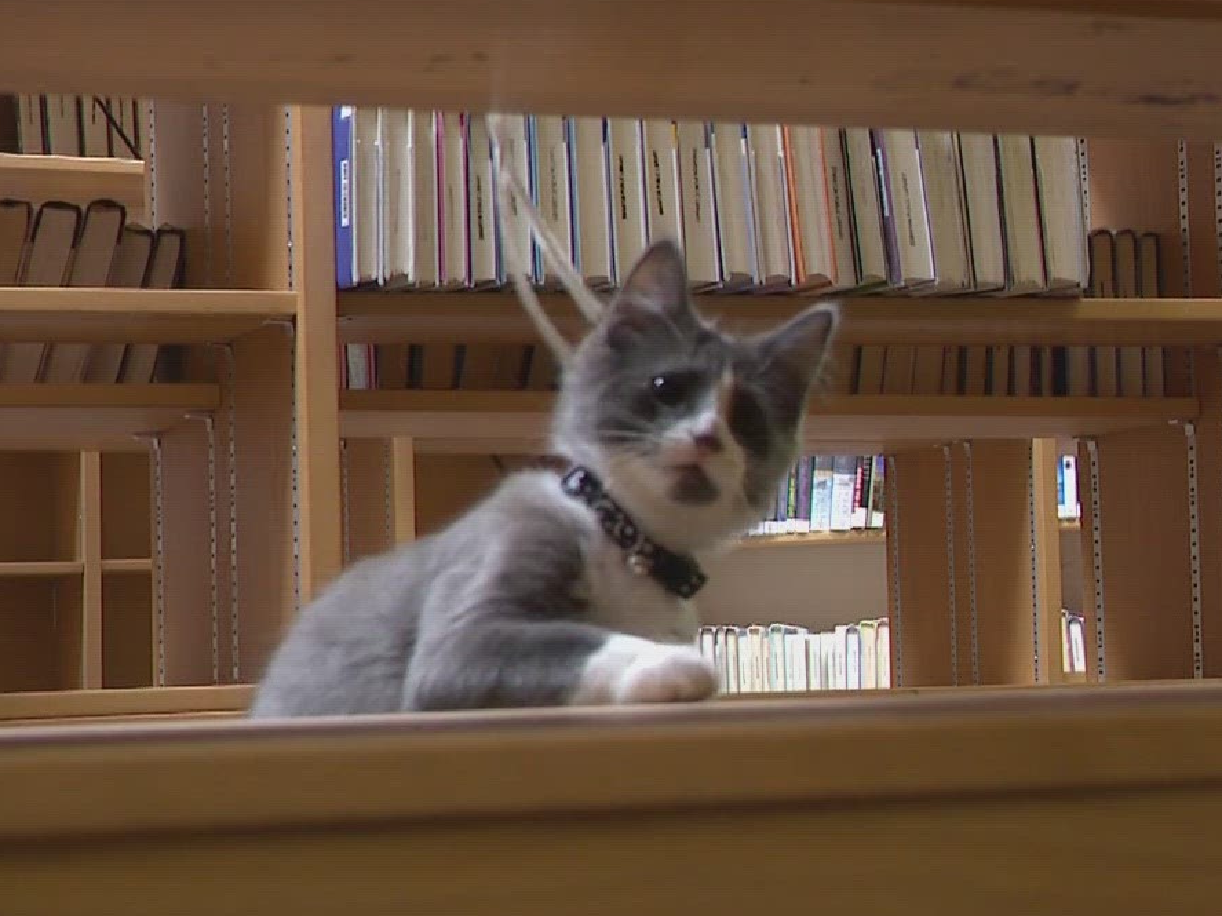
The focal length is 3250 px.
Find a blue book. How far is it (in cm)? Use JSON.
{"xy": [345, 197], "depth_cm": 442.9}
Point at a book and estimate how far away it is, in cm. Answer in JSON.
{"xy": [43, 273], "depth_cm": 468.8}
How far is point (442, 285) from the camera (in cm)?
446.2
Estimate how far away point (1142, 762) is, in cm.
245.5
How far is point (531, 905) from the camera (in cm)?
238.1
